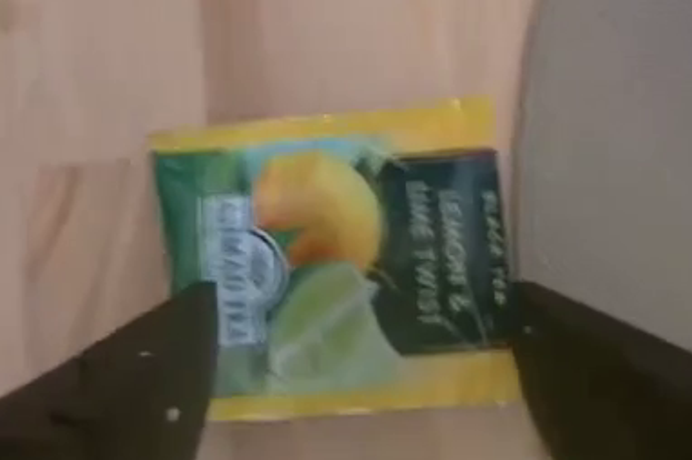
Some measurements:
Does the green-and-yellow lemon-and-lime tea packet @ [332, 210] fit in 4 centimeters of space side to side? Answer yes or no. No
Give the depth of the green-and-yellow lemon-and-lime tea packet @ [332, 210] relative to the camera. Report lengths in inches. ~4.3 inches
